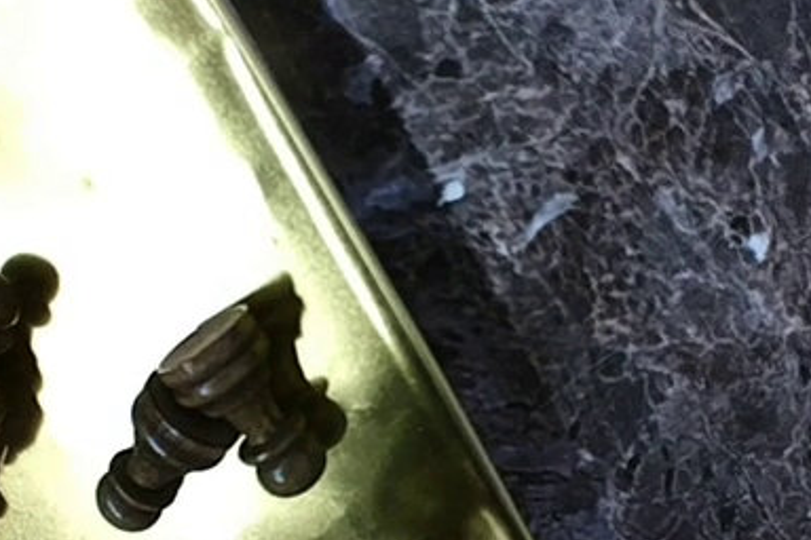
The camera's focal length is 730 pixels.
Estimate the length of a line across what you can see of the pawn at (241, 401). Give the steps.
Physical span ≈ 2.8 cm
Edges: (196, 331), (300, 493)
Apparent span = √((300 − 196)² + (493 − 331)²) = 193 px
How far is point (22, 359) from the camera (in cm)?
10.8
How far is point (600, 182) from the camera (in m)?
0.093
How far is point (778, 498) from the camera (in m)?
0.107
